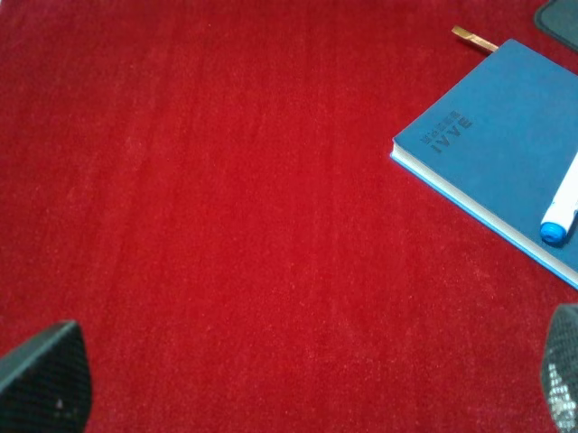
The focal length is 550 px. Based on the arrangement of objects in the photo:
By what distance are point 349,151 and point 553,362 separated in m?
0.33

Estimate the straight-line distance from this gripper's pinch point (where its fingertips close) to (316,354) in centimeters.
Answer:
22.5

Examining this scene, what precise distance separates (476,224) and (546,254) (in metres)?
0.05

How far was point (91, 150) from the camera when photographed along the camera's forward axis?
1.403ft

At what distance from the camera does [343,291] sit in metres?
0.36

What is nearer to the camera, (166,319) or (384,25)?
(166,319)

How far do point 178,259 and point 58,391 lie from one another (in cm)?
28.7

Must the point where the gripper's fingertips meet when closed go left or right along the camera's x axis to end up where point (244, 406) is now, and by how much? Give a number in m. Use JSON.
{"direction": "left", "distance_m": 0.033}

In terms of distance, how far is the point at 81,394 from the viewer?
0.296ft

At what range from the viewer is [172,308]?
0.36 m

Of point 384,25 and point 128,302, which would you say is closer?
point 128,302

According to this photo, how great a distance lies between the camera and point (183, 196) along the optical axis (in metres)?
0.40

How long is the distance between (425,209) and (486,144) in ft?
0.21

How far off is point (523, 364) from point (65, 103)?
1.432 ft

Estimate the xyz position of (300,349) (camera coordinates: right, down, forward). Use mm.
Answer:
(4, 81, 344)

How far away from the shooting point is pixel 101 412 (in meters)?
0.10

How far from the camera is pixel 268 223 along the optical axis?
0.39 meters

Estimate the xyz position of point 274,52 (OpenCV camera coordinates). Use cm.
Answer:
(-1.8, -14.5, 47.7)

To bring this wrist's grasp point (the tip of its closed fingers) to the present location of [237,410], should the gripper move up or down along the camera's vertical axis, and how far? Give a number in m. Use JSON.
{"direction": "down", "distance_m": 0.083}

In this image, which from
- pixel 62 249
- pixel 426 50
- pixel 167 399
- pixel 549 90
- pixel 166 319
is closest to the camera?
pixel 167 399

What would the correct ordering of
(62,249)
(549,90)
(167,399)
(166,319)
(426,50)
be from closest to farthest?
(167,399)
(166,319)
(62,249)
(549,90)
(426,50)

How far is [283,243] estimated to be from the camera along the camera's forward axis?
382 millimetres

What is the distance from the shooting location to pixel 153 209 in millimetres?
399

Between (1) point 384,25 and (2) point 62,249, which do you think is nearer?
(2) point 62,249

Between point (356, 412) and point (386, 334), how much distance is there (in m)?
0.05

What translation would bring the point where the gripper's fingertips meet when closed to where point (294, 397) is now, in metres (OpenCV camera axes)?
(-0.003, 0.076, 0.205)

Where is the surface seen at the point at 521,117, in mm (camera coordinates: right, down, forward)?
(168, -76, 409)
